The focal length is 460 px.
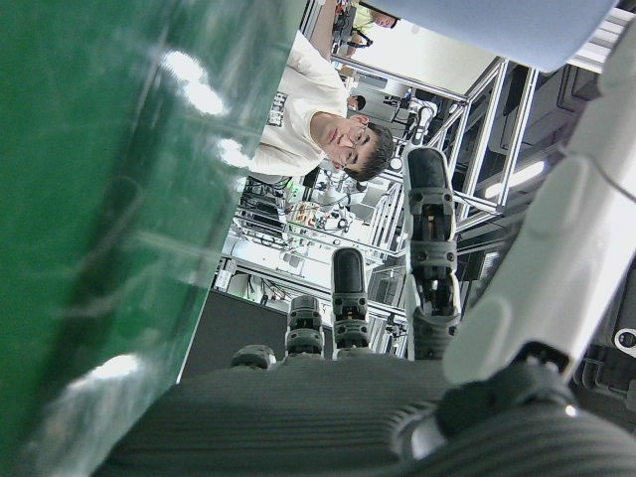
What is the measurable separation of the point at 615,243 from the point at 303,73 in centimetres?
157.0

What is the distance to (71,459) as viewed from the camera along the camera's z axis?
0.372 feet

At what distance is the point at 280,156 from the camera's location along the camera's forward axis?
1.560 meters

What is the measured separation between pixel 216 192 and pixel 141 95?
0.091 m

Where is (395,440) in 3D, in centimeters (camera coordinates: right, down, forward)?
(1.2, 3.2, 7.4)

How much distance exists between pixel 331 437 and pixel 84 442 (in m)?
0.080

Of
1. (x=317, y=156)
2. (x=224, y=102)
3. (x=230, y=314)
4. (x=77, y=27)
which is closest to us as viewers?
(x=77, y=27)

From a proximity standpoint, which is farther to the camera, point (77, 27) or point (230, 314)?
point (230, 314)

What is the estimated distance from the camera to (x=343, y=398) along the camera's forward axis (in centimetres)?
8.5

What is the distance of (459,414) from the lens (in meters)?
0.074

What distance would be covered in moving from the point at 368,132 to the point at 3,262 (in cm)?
143.3

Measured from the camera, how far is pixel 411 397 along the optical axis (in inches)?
3.37

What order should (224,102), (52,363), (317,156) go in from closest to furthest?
(52,363) → (224,102) → (317,156)

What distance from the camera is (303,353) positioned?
0.209 metres

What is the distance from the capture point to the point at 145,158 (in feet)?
0.328

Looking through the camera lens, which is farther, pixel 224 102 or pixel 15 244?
pixel 224 102

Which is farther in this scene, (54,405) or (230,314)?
(230,314)

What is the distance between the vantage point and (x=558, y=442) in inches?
2.40

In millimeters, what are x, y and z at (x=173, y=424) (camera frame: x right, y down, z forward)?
(-25, 32, 80)

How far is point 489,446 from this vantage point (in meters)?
0.063

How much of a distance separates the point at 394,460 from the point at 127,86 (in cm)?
7.7

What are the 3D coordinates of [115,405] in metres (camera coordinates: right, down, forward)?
(-0.060, 0.049, 0.136)
